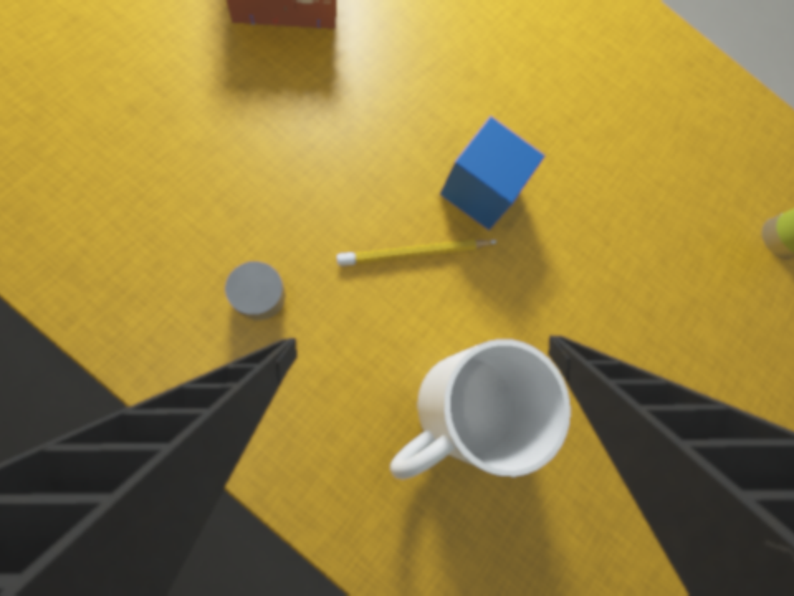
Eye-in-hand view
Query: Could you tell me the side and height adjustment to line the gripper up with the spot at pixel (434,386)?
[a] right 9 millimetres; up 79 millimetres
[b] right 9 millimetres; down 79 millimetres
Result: b
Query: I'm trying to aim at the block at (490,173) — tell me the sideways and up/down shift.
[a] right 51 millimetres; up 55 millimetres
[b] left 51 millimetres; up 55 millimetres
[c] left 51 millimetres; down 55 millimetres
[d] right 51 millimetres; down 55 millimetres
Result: a
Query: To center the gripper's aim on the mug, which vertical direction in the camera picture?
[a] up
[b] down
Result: b
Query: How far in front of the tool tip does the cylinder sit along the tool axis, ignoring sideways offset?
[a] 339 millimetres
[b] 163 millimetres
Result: b
